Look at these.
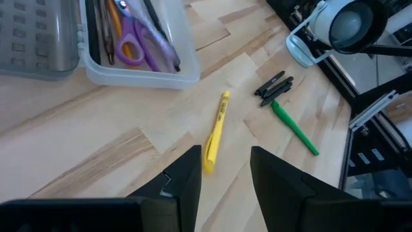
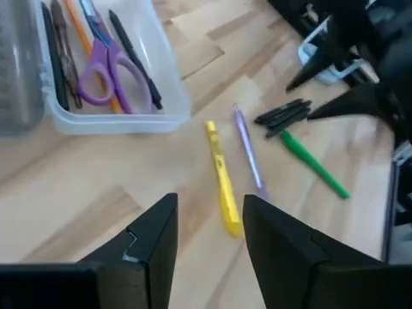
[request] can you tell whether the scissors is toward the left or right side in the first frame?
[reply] left
